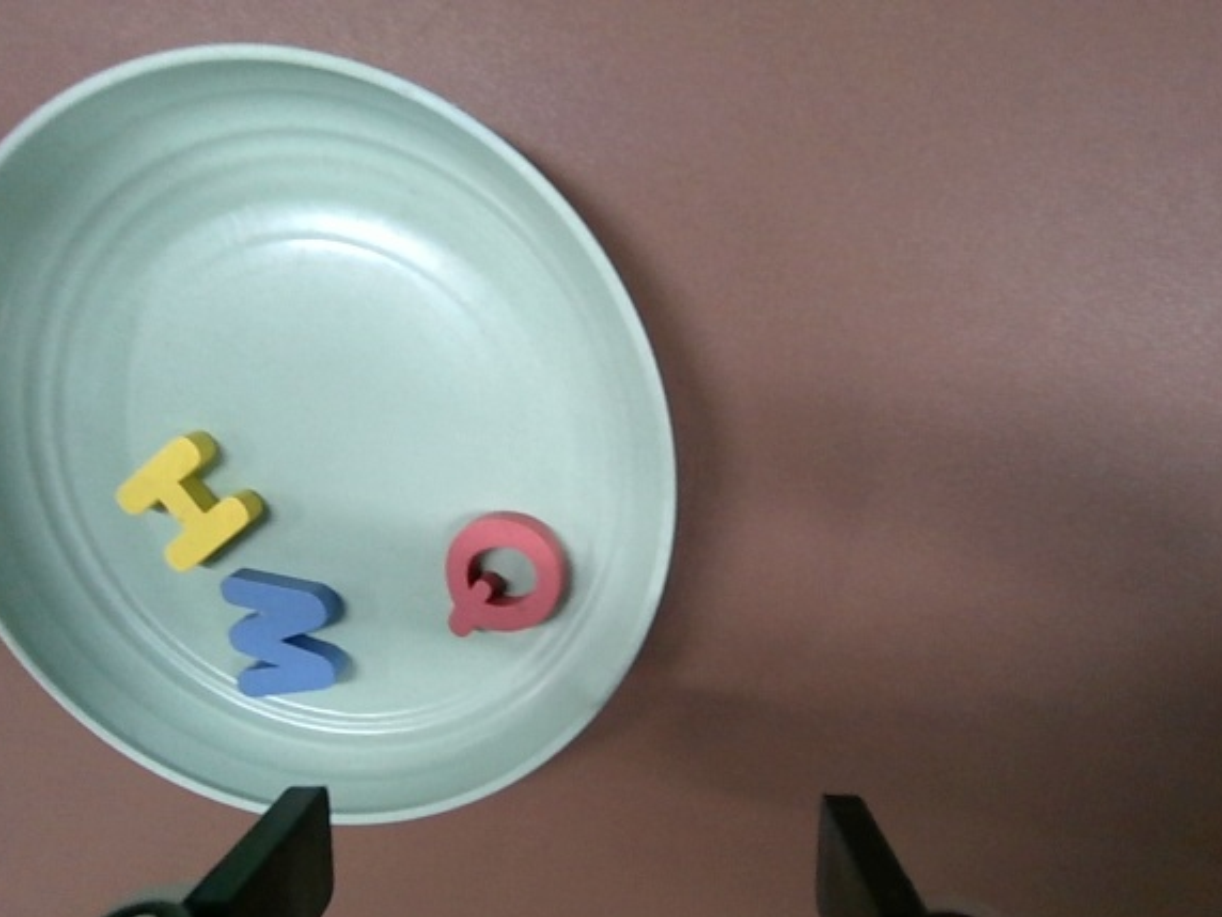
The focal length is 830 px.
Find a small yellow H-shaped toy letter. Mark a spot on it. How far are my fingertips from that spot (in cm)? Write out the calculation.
Where the fingertips would meet: pixel (576, 835), depth ≈ 16.4 cm
Small yellow H-shaped toy letter: pixel (167, 482), depth ≈ 22.7 cm
Forward = object depth − fingertip depth = 22.7 − 16.4 = 6.3 cm
Right of the fingertips ≈ -11.7 cm
Down from the fingertips ≈ -7.3 cm
Total distance = √(forward² + right² + down²) = √(6.3² + (-11.7)² + (-7.3)²) = 15.2 cm
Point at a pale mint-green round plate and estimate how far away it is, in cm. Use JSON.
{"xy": [263, 246], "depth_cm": 21.5}
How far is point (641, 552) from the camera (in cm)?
20.9
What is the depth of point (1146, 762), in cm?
23.8
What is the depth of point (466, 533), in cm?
22.3
